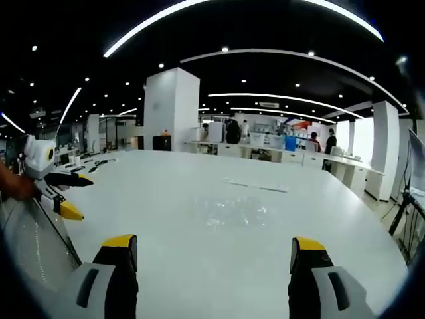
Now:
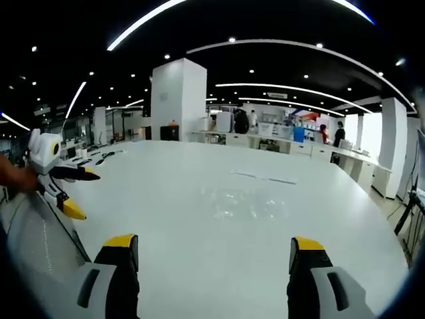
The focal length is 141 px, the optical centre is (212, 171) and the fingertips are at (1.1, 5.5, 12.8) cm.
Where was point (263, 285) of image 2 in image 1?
[257, 290]
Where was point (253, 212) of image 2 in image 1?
[245, 220]
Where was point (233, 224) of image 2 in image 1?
[226, 232]
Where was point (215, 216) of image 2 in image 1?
[208, 224]
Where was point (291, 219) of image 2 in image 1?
[284, 225]
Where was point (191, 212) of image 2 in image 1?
[184, 221]
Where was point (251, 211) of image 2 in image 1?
[243, 219]
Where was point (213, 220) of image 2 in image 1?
[206, 228]
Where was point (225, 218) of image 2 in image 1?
[217, 226]
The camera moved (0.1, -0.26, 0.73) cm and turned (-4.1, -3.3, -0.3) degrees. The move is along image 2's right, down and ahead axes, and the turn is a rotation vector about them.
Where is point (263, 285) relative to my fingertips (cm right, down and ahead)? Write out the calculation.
In image 1: (257, 290)
Lens distortion: too large to triangulate
Depth by eye ≈ 15.3 cm
Right of the camera ≈ 7.8 cm
Down from the camera ≈ 17.5 cm
Offset = (right, down, depth) − fingertips = (7.8, 17.5, 15.3) − (1.1, 5.5, 12.8) = (6.7, 12.0, 2.5) cm
Between the fingers? no
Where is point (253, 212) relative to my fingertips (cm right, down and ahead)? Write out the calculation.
In image 1: (245, 220)
Lens distortion: small
Corrected for the turn = (245, 220) rotated by (4.1, 3.3, 0.3) degrees = (253, 210)
Disparity in y = 210 − 212 = -2 px, too small to triangulate
Depth by eye ≈ 34.2 cm
Right of the camera ≈ 10.5 cm
Down from the camera ≈ 10.7 cm
Offset = (right, down, depth) − fingertips = (10.5, 10.7, 34.2) − (1.1, 5.5, 12.8) = (9.4, 5.2, 21.4) cm
Between the fingers? no
